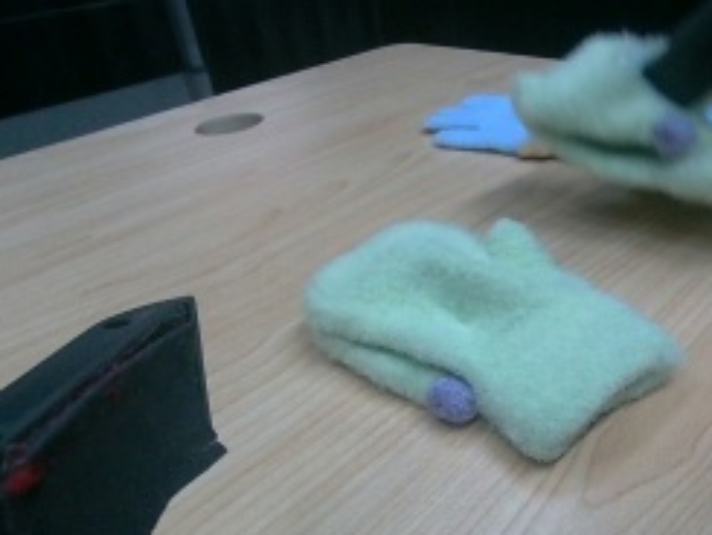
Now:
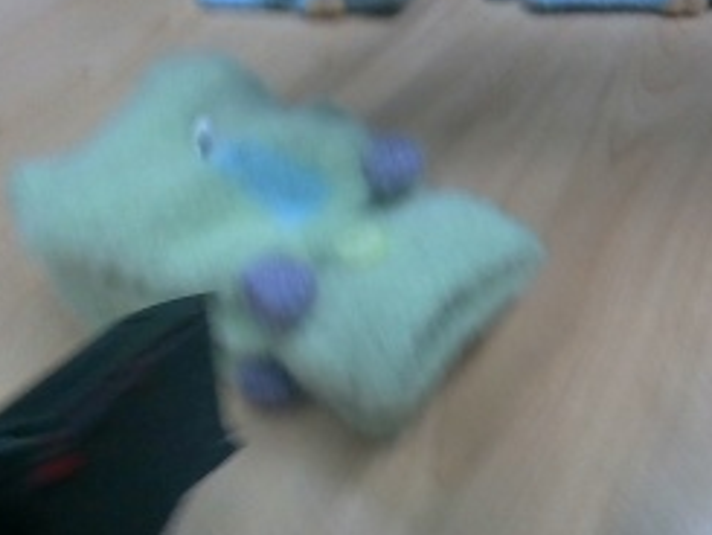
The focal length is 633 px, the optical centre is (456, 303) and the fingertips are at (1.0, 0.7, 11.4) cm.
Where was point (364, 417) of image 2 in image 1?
[532, 448]
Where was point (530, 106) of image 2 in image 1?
[705, 236]
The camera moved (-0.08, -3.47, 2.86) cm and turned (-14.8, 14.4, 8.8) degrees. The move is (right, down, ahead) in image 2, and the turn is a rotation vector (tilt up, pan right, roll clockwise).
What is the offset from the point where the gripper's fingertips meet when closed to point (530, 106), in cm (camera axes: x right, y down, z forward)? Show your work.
Match in image 1: (705, 236)
Lens distortion: small
With the camera's turn undone = (705, 236) rotated by (14.8, -14.4, -8.8) degrees = (519, 45)
Disparity in y = 45 - 106 = -61 px
Pixels from centre = 45 - 303 = -258 px
Depth = (focal length * move down - pixels from centre * move ahead) / disparity = (633 * (-3.47) - (-258) * 2.86) / (-61) = (-2196.51 - (-737.88)) / (-61) = -1458.63 / (-61) = 23.9 cm
Right of the camera = (x - centre x) * depth / focal length = (530 - 456) * 23.9 / 633 = 2.8 cm
Down from the camera = (y - centre y) * depth / focal length = (106 - 303) * 23.9 / 633 = -7.4 cm
From the fingertips = (right, down, depth) - fingertips = (2.8, -7.4, 23.9) - (1.0, 0.7, 11.4) = (1.8, -8.1, 12.5) cm
If I closed now, would that point be between the fingertips? no
